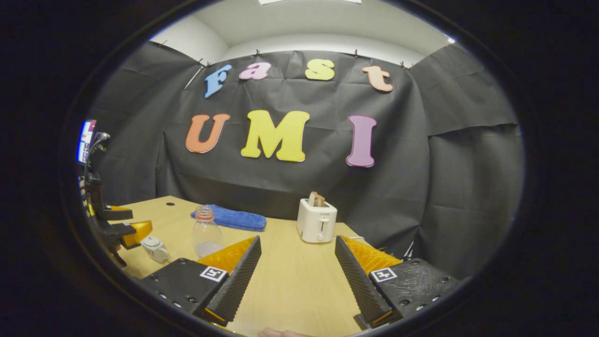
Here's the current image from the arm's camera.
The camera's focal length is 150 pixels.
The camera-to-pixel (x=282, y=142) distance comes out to 76.9 centimeters.
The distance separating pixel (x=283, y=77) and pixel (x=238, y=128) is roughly 48.9 centimeters.
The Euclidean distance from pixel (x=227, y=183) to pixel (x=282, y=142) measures 40.7 centimeters.
